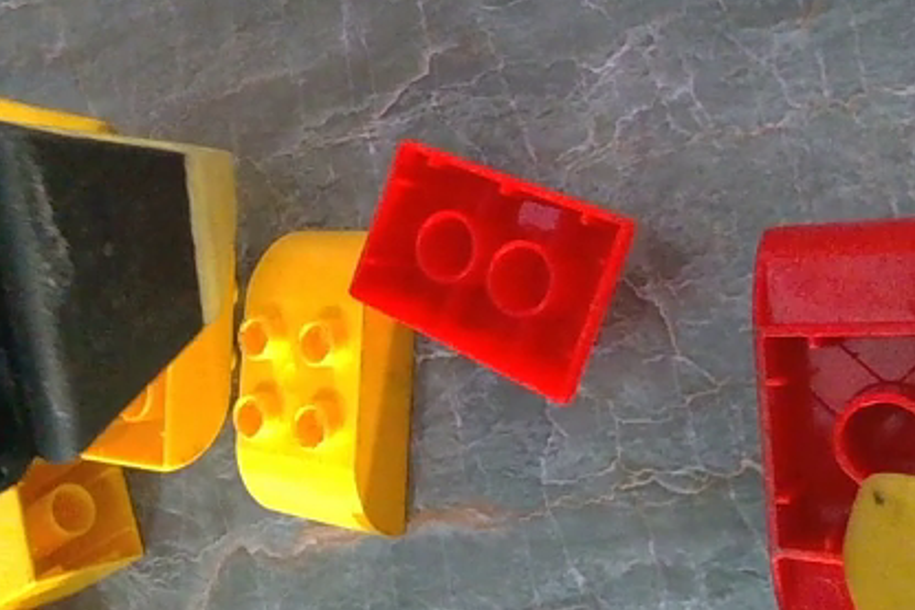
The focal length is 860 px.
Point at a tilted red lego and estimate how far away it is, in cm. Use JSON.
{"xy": [495, 263], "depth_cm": 15.1}
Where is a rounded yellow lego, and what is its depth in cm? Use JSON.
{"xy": [328, 377], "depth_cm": 17.0}
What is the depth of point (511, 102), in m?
0.177
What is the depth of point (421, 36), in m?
0.192
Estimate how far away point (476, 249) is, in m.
0.153
